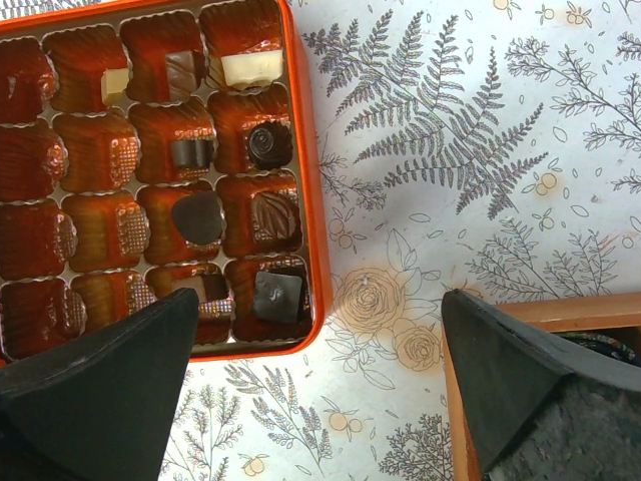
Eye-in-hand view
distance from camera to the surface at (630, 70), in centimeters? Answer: 24.4 cm
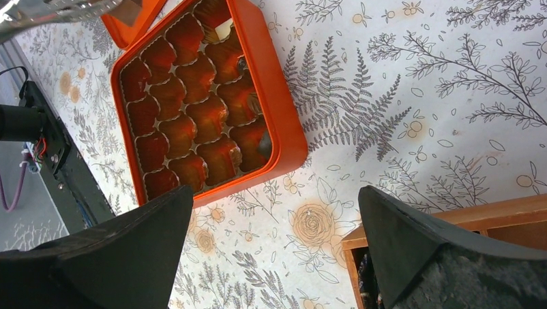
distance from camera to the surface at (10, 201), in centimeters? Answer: 63.7 cm
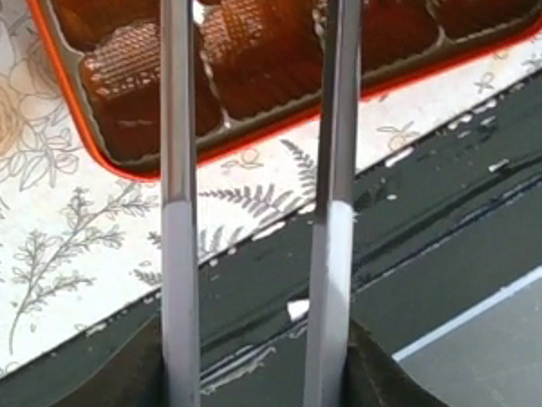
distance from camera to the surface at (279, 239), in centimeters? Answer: 37.5 cm
